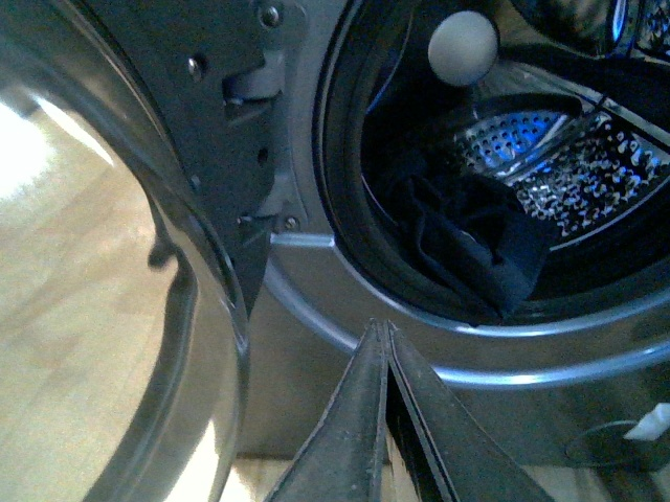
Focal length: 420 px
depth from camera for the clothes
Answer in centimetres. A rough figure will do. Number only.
37
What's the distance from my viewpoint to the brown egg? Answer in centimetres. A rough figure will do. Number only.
Not visible
